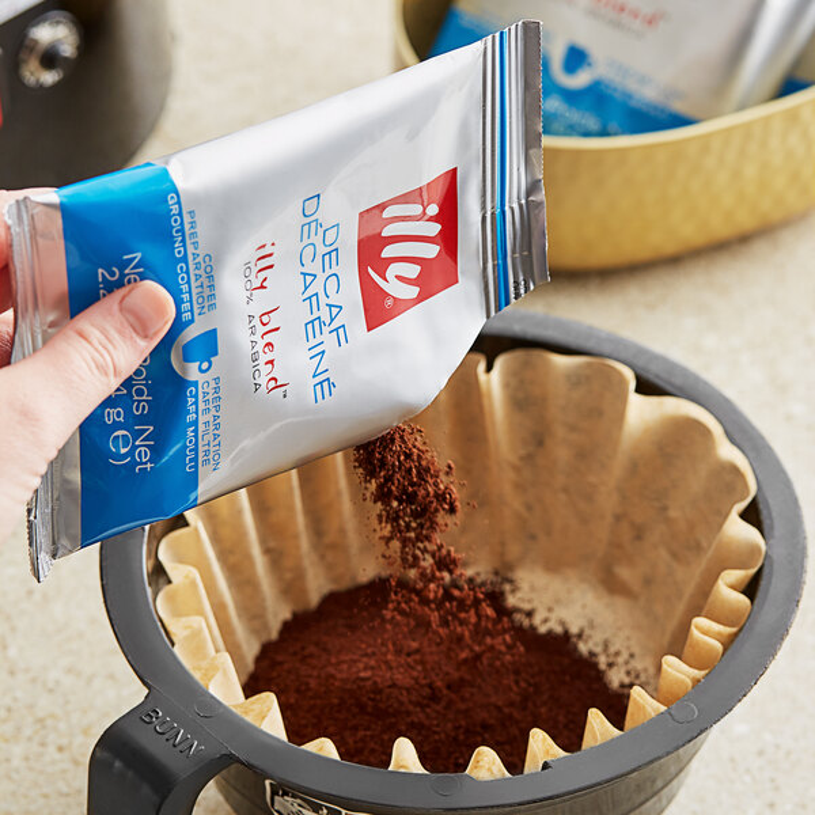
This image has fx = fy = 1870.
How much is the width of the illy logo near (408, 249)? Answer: about 1.0 in
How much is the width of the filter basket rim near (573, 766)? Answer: about 6.2 in
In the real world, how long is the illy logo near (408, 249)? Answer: about 1.8 in
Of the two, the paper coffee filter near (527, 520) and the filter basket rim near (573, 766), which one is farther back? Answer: the paper coffee filter
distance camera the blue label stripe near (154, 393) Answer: about 17.1 in
